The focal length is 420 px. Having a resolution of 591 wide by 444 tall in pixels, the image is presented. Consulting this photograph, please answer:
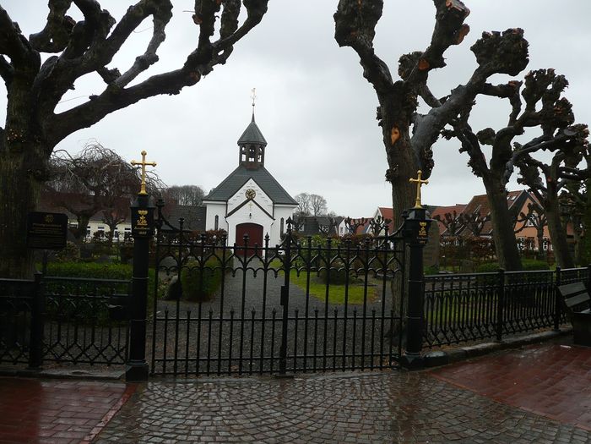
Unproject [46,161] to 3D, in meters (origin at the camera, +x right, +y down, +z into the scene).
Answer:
(-3.69, -0.90, 6.23)

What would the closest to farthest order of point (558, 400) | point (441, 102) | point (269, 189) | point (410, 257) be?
1. point (558, 400)
2. point (410, 257)
3. point (441, 102)
4. point (269, 189)

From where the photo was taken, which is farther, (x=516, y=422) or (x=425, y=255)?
(x=425, y=255)

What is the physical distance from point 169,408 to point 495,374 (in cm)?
425

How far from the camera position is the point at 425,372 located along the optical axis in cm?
577

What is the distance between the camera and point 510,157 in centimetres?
1139

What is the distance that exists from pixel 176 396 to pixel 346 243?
2.75m

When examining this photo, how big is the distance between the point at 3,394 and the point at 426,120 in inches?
299

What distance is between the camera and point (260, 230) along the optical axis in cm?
3934

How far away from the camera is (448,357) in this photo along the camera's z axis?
6188 mm

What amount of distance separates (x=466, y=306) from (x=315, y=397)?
10.9 ft

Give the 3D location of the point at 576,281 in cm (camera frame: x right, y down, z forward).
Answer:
(578, 122, 868)

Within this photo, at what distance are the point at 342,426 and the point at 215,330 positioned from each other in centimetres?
487

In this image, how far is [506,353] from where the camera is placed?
6.73 meters

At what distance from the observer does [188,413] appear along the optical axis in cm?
425

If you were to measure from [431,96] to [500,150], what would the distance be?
9.05 feet

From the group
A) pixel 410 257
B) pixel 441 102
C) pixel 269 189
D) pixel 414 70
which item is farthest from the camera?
pixel 269 189

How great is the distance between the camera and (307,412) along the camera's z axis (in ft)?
14.3

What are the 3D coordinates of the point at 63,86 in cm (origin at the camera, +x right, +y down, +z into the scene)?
(-345, -201, 627)

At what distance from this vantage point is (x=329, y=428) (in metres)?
4.02

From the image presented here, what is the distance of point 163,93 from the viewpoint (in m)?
7.05

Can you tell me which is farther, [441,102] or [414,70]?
[441,102]

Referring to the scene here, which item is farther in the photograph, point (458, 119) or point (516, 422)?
point (458, 119)
